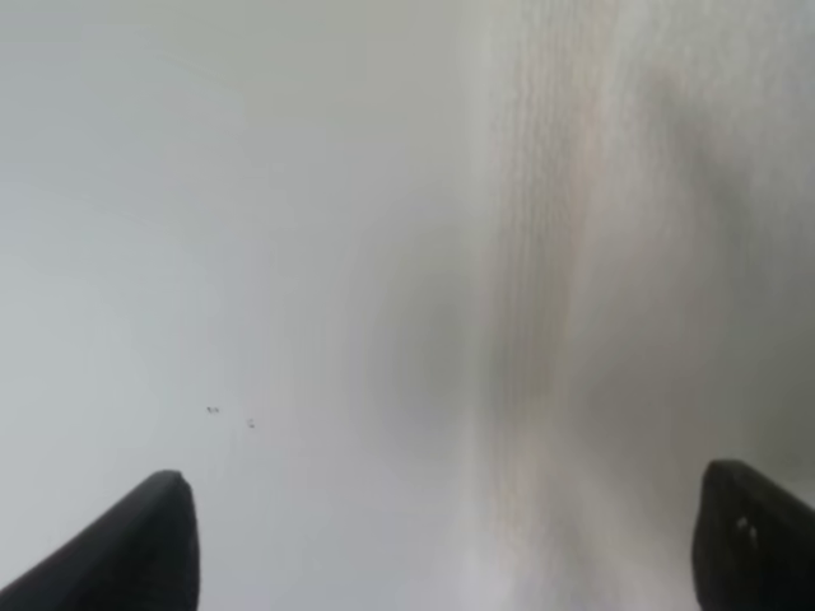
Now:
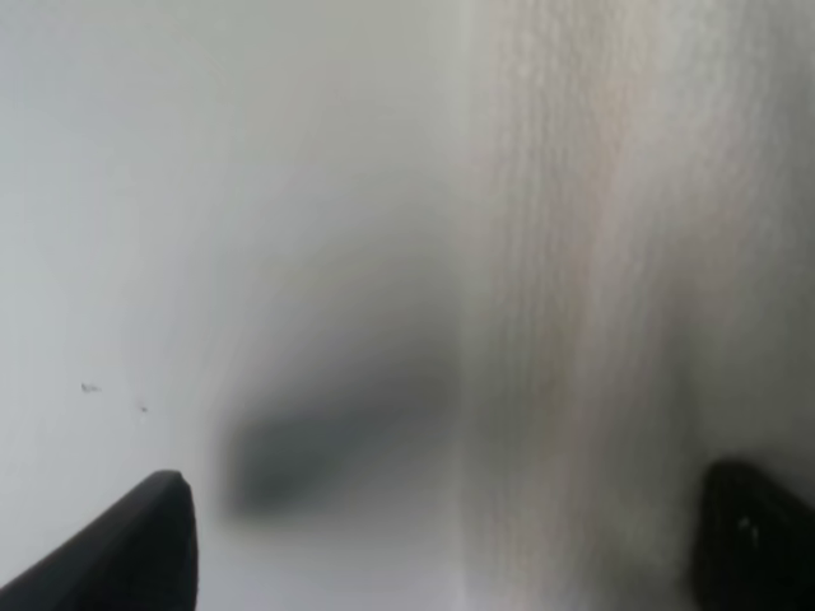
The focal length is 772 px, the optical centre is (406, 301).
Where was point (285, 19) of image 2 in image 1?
[362, 147]
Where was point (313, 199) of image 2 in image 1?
[376, 266]
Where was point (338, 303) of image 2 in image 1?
[391, 340]
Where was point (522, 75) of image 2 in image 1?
[520, 183]
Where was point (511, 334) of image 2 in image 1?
[516, 360]
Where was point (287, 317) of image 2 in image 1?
[354, 351]
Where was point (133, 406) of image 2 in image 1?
[239, 418]
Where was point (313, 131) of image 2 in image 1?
[378, 220]
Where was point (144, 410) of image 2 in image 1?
[248, 421]
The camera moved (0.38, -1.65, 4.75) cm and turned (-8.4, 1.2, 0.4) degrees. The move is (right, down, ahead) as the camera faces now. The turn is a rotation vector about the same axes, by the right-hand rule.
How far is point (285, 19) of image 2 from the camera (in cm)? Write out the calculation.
In image 1: (362, 147)
Lens distortion: small
Corrected for the turn = (362, 147) rotated by (8.4, -1.2, -0.4) degrees = (342, 25)
Parallax in x = 342 - 285 = 57 px
Pixels from centre = 342 - 406 = -64 px
Depth = (focal length * move right - pixels from centre * move ahead) / parallax = (772 * 0.38 - (-64) * 4.75) / 57 = (293.36 - (-304)) / 57 = 597.36 / 57 = 10.5 cm
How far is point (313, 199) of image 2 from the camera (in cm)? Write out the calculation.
In image 1: (376, 266)
Lens distortion: small
Corrected for the turn = (376, 266) rotated by (8.4, -1.2, -0.4) degrees = (358, 151)
Parallax in y = 151 - 199 = -48 px
Pixels from centre = 151 - 301 = -150 px
Depth = (focal length * move down - pixels from centre * move ahead) / parallax = (772 * (-1.65) - (-150) * 4.75) / (-48) = (-1273.8 - (-712.5)) / (-48) = -561.3 / (-48) = 11.7 cm
